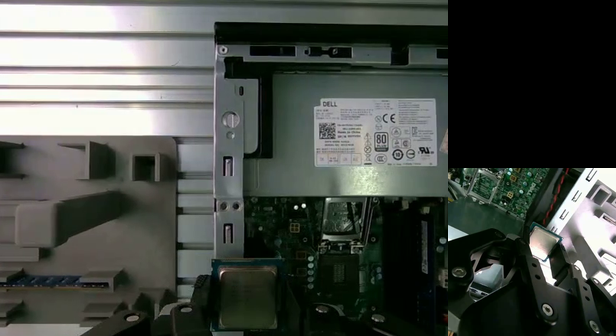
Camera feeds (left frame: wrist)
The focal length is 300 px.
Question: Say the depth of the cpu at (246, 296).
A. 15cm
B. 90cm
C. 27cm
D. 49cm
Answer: A.

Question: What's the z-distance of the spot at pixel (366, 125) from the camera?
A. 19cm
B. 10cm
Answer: A.

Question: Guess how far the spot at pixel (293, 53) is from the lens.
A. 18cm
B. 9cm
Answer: A.

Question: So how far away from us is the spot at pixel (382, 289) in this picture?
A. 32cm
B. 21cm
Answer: A.

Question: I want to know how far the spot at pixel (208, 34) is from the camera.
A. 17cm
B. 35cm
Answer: B.

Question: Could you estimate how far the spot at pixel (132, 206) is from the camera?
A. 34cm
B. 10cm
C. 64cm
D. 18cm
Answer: A.

